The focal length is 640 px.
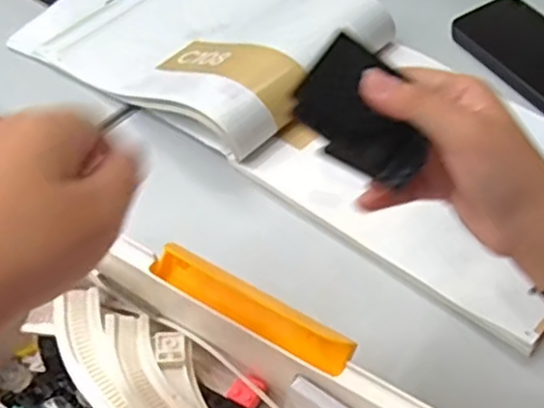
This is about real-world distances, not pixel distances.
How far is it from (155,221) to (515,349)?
0.937ft

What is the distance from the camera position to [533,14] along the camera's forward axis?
22.97 inches

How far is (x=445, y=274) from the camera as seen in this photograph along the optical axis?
0.415m

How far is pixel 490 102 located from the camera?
0.302 m

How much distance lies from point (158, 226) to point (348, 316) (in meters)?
0.166

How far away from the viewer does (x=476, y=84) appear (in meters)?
0.312

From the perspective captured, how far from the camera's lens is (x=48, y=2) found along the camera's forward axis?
0.708 m

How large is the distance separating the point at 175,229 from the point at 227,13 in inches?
8.90

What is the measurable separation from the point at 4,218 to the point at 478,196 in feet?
0.621

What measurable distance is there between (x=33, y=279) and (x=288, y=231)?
0.889 ft

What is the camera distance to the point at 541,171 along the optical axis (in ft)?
0.965

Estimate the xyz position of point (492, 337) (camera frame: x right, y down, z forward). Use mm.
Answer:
(142, 86, 390)

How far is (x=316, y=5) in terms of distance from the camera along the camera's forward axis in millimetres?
586

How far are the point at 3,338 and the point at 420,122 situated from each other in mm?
299

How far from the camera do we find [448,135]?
28.3 centimetres

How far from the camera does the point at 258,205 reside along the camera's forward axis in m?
0.504

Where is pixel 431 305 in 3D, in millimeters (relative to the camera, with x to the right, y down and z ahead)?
(108, 68, 416)

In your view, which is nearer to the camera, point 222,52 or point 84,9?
point 222,52

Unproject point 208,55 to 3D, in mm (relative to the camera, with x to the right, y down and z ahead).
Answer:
(-44, -119, 568)
